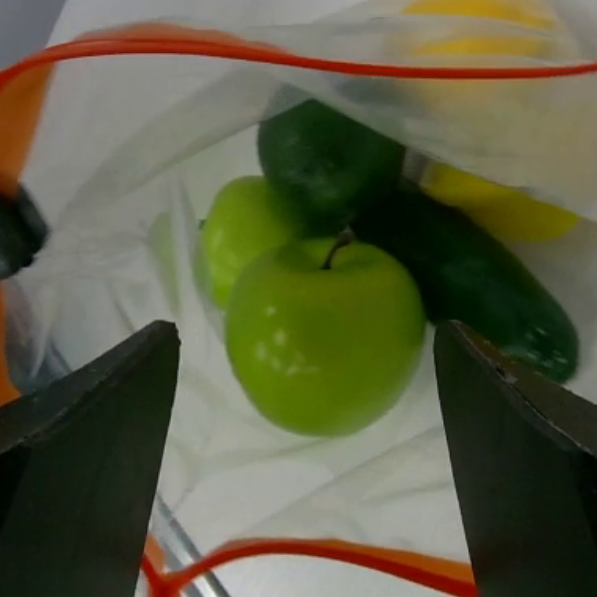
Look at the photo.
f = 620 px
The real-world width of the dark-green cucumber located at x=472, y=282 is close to 4.1 cm.
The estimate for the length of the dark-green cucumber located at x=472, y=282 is 10.2 cm.
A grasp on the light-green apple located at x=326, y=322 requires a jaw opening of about 7.5 cm.
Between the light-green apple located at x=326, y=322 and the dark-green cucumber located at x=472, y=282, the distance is 6.2 cm.
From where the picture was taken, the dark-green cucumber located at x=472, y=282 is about 23.9 cm away.
